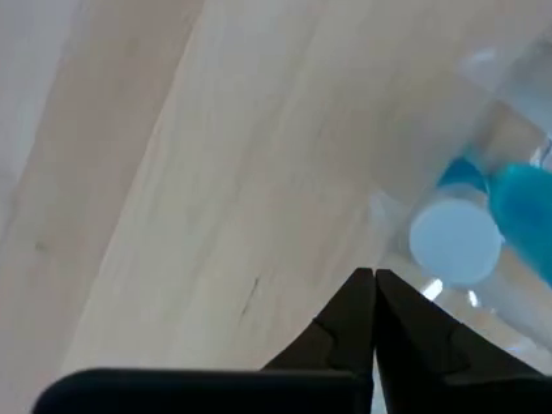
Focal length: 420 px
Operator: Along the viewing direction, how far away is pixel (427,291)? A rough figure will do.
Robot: about 20cm
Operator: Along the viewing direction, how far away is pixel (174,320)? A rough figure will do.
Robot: about 22cm
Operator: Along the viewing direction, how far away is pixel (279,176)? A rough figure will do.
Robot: about 20cm
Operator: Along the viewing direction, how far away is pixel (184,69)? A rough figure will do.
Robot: about 19cm
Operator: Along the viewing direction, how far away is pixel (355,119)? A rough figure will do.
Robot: about 19cm
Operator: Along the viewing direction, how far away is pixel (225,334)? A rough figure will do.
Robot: about 22cm
